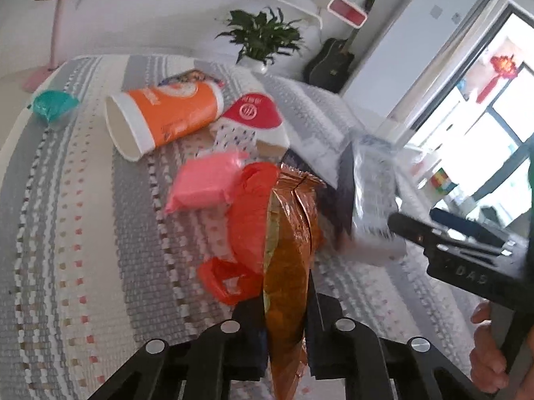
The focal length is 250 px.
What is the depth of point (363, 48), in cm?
169.2
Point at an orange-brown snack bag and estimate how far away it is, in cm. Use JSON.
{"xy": [285, 337], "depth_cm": 8.4}
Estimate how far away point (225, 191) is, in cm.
15.7
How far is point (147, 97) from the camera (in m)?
0.163
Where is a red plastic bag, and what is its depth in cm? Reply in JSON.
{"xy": [259, 177], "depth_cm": 15.3}
